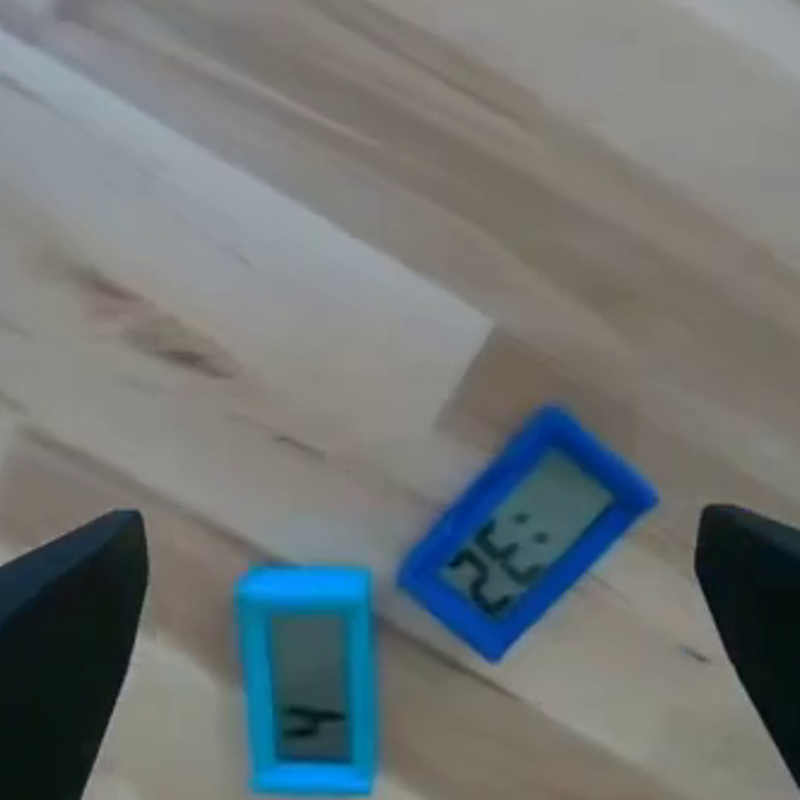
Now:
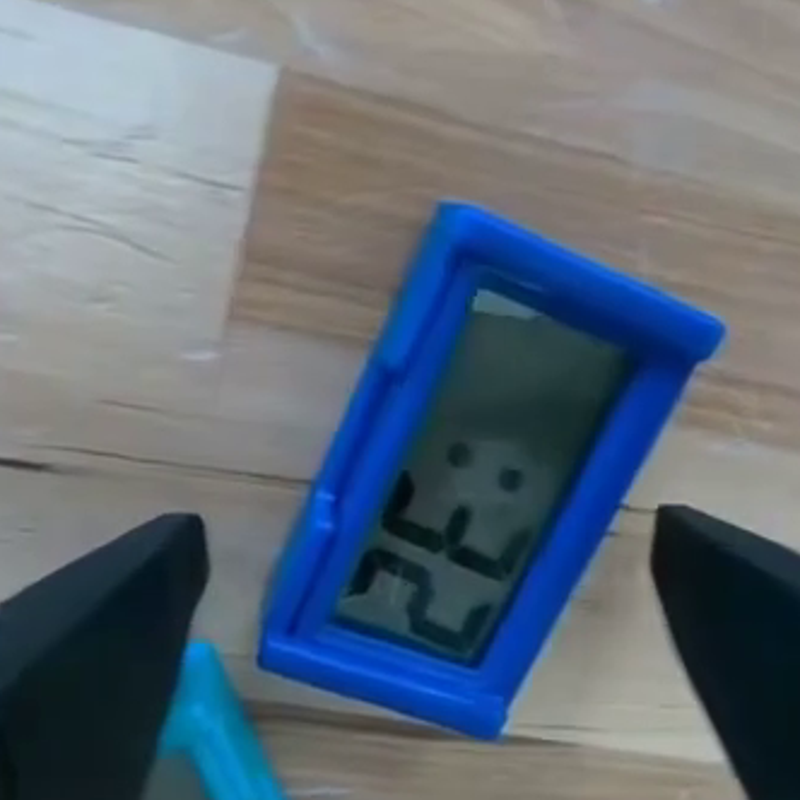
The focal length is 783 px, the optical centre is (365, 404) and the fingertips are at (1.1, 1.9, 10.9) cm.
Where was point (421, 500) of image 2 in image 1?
[496, 534]
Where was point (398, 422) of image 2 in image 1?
[497, 494]
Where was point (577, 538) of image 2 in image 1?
[562, 579]
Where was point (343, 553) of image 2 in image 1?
[451, 546]
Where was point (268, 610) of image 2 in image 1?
[408, 562]
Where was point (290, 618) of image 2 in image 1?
[416, 569]
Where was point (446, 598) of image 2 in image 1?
[493, 585]
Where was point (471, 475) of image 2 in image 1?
[523, 530]
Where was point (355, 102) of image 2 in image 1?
[523, 350]
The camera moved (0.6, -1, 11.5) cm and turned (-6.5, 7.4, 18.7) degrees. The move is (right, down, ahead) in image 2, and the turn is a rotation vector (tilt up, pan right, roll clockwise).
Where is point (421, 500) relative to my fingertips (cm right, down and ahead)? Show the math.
Same point in image 1: (496, 534)
Lens distortion: small
With the camera's turn undone = (496, 534) rotated by (6.5, -7.4, -18.7) degrees = (414, 413)
Shift in y = 413 - 500 = -87 px
Pixels from centre = 413 - 404 = 9 px
Depth = (focal length * move down - pixels from centre * move ahead) / shift = (783 * (-1) - 9 * 11.5) / (-87) = (-783 - 103.5) / (-87) = -886.5 / (-87) = 10.2 cm
Right of the camera = (x - centre x) * depth / focal length = (421 - 365) * 10.2 / 783 = 0.7 cm
Down from the camera = (y - centre y) * depth / focal length = (500 - 404) * 10.2 / 783 = 1.3 cm
Offset = (right, down, depth) - fingertips = (0.7, 1.3, 10.2) - (1.1, 1.9, 10.9) = (-0.4, -0.6, -0.7) cm
If I closed now, would that point be between the fingertips? yes
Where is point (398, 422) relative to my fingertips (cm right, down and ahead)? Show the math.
Same point in image 1: (497, 494)
Lens distortion: small
With the camera's turn undone = (497, 494) rotated by (6.5, -7.4, -18.7) degrees = (403, 376)
Shift in y = 376 - 422 = -46 px
Pixels from centre = 376 - 404 = -28 px
Depth = (focal length * move down - pixels from centre * move ahead) / shift = (783 * (-1) - (-28) * 11.5) / (-46) = (-783 - (-322)) / (-46) = -461 / (-46) = 10.0 cm
Right of the camera = (x - centre x) * depth / focal length = (398 - 365) * 10.0 / 783 = 0.4 cm
Down from the camera = (y - centre y) * depth / focal length = (422 - 404) * 10.0 / 783 = 0.2 cm
Offset = (right, down, depth) - fingertips = (0.4, 0.2, 10.0) - (1.1, 1.9, 10.9) = (-0.7, -1.7, -0.9) cm
If I closed now, would that point be between the fingertips? no
